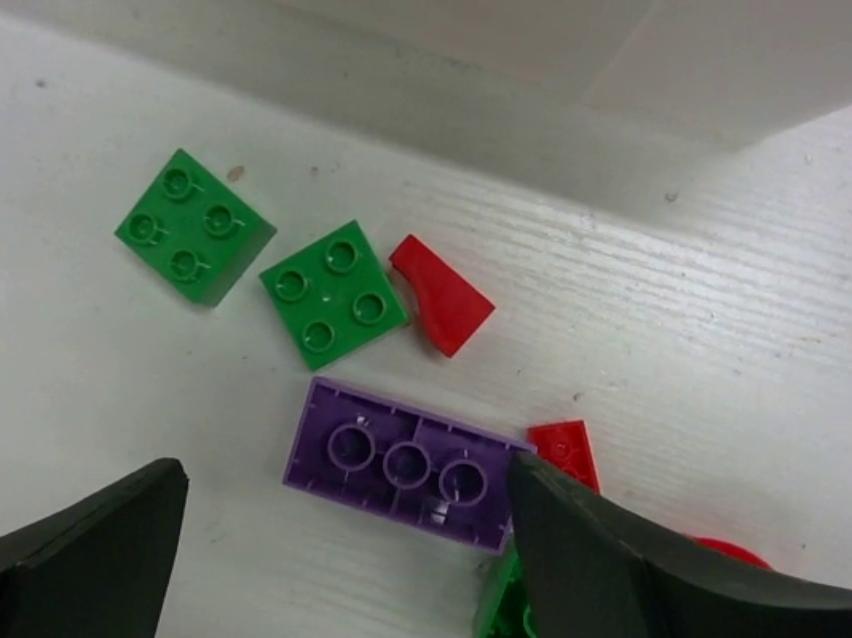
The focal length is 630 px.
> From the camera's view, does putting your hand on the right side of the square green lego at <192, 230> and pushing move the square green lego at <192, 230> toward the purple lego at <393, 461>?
No.
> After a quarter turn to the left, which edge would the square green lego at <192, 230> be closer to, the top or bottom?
Bottom.
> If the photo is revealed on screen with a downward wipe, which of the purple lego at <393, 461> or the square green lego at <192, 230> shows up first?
The square green lego.
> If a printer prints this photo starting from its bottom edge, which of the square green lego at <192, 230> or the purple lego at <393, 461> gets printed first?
The purple lego.
